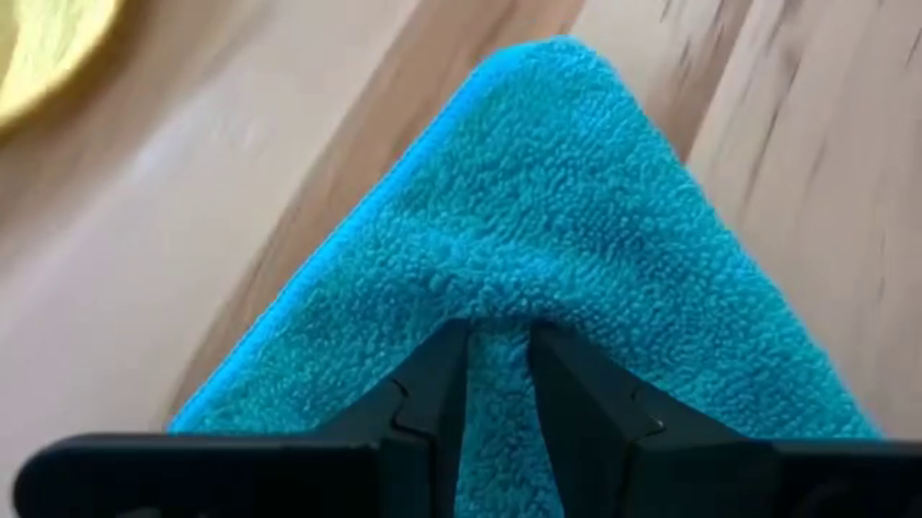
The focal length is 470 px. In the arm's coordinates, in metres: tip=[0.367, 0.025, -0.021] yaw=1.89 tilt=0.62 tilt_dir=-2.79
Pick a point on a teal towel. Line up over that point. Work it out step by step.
Teal towel: pixel (548, 274)
Where the gripper would land: (508, 344)
Offset right in the picture ≈ 0.009 m
Offset up in the picture ≈ 0.015 m
Picture right, in the arm's axes = (cos(yaw), sin(yaw)) = (cos(1.89), sin(1.89)) = (-0.314, 0.949)
Picture up, in the arm's axes = (-sin(yaw), cos(yaw)) = (-0.949, -0.314)
Move = offset right * picture right + offset up * picture up = 0.009 * (-0.314, 0.949) + 0.015 * (-0.949, -0.314) = (-0.017, 0.004) m
Goal = tip + move = (0.367, 0.025) + (-0.017, 0.004) = (0.350, 0.029) m
Length of the move = sqrt((-0.017)^2 + 0.004^2) = 0.017 m
Already lined up (within 0.02 m)? 0.017 < 0.02, so yes
